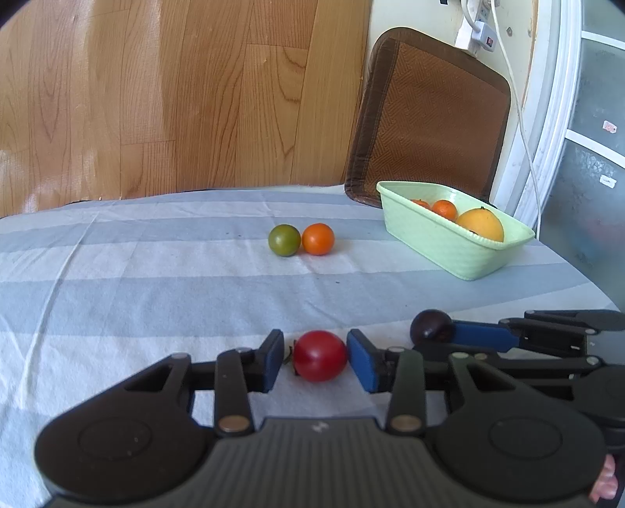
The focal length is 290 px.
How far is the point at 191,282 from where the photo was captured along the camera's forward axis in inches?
8.08

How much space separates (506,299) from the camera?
0.831ft

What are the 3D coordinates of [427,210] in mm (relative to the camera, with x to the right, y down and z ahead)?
(105, -57, 267)

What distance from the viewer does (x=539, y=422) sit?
0.048 metres

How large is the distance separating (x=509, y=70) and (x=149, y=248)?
0.565 m

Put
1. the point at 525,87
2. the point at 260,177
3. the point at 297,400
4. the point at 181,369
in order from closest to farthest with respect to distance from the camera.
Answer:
the point at 181,369 < the point at 297,400 < the point at 260,177 < the point at 525,87

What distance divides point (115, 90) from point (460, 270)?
1.618 feet

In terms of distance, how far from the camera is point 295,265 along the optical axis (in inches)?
9.79

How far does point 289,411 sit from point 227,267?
13.5cm

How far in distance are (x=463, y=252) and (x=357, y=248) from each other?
10.6 cm

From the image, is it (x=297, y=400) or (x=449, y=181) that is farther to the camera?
(x=449, y=181)

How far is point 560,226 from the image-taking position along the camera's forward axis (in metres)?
0.493

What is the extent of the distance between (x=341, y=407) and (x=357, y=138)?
40.9 centimetres

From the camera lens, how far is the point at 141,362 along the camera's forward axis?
137 millimetres

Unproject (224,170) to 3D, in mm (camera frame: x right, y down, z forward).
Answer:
(-144, -148, 404)

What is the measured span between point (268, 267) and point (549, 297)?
1.072 ft

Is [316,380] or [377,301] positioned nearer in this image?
[316,380]

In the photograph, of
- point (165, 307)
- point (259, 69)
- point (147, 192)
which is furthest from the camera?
point (147, 192)

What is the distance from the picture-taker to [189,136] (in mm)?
353

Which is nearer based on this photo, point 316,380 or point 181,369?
point 181,369

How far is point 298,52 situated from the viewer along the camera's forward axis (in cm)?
33.2

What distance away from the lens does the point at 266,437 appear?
0.053 m

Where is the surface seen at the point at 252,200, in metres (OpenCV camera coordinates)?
(-0.092, -0.093, 0.384)
